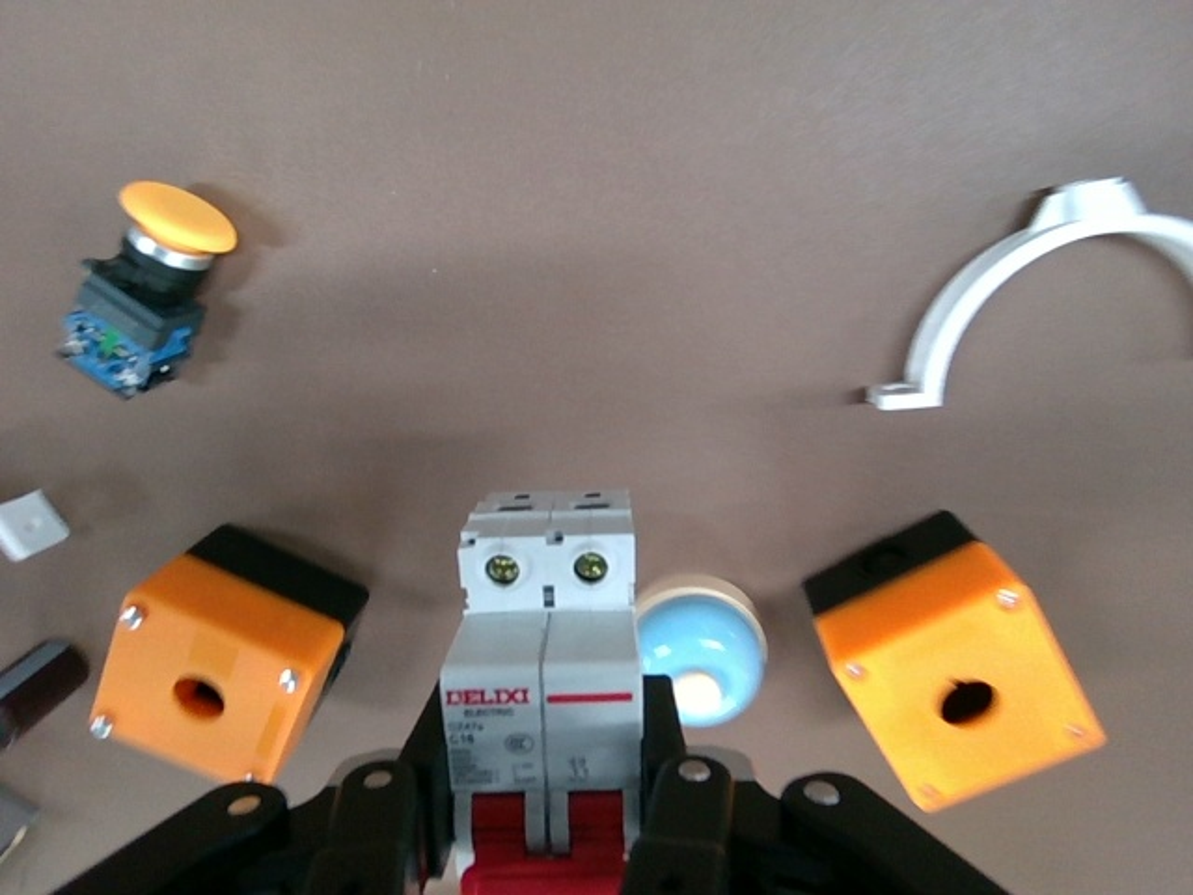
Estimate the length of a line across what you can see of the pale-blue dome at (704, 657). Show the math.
Real size ≈ 6.4 cm
Opposite edges: (681, 574), (724, 723)
Size in pixels = √((724 − 681)² + (723 − 574)²) = 155 px
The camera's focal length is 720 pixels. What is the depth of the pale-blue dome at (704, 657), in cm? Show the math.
Distance = focal length × real size / size in pixels = 720 × 6.4 / 155 = 29.7 cm
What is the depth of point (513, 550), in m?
0.142
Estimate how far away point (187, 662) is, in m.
0.279
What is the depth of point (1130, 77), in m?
0.248
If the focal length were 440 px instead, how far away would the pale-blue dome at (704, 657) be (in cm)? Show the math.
Distance = focal length × real size / size in pixels = 440 × 6.4 / 155 = 18.2 cm
